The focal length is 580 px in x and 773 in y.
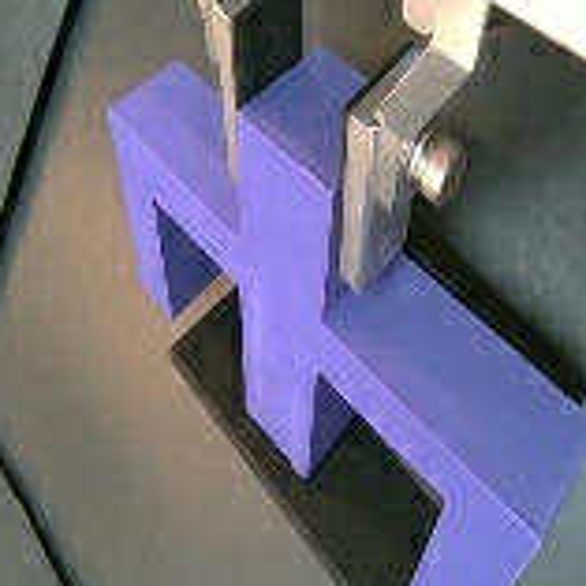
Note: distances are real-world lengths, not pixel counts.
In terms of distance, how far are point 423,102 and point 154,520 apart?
0.749 feet

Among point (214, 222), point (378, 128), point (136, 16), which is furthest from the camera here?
point (136, 16)

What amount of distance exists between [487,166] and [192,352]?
0.120m

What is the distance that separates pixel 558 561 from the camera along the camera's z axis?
0.195 m

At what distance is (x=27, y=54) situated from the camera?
0.980 ft

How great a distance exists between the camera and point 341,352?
0.494ft

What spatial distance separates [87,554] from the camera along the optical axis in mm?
310

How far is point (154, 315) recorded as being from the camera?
0.923 ft

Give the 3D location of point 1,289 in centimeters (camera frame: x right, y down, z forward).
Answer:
(-17.3, -0.2, 34.0)

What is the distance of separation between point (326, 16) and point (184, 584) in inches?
8.00

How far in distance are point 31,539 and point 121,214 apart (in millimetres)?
152

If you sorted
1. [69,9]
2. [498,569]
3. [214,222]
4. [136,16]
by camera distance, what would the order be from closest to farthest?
1. [498,569]
2. [214,222]
3. [136,16]
4. [69,9]

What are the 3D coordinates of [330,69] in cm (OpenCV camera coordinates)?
(0.9, -4.3, 15.0)

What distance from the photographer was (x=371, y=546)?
19.8 cm

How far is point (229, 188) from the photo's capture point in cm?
17.5

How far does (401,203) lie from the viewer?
0.394ft

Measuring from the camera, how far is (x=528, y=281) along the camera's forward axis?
0.198 metres

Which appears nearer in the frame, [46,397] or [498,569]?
[498,569]

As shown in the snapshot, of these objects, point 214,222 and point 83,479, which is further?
point 83,479

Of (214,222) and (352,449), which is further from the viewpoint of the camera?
(352,449)

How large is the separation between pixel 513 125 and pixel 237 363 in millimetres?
118

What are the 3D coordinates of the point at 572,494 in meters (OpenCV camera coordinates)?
(0.093, 0.050, 0.192)

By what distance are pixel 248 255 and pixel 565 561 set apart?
0.432 feet
